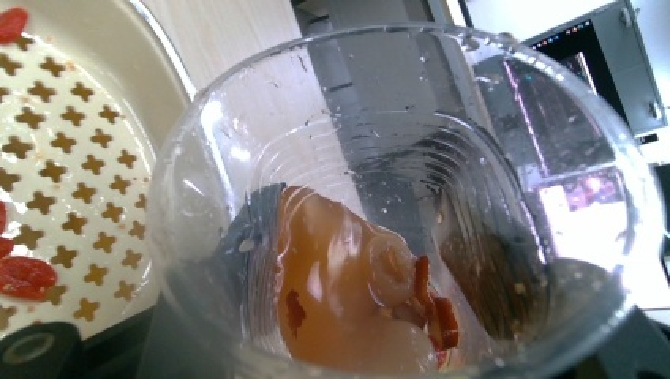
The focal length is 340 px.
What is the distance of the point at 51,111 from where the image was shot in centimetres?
12.2

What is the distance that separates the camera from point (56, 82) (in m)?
0.125

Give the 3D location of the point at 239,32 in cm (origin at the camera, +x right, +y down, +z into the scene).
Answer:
(-10.9, -18.1, 39.4)

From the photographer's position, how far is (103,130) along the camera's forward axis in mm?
135

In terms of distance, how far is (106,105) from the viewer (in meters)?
0.138

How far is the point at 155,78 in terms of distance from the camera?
0.141 metres

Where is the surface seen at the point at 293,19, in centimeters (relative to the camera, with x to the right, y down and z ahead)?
(-6.0, -24.9, 50.2)

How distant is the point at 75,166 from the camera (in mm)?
124

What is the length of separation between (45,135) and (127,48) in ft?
0.146

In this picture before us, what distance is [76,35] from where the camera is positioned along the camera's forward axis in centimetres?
12.8

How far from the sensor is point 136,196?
5.46 inches

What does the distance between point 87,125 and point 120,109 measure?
0.61 inches

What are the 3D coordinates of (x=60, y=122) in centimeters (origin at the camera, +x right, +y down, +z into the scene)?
(-9.9, -2.4, 12.4)

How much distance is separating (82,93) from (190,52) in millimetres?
218

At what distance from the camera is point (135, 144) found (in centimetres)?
14.4

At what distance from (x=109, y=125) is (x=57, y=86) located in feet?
0.067

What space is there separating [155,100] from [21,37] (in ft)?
0.147
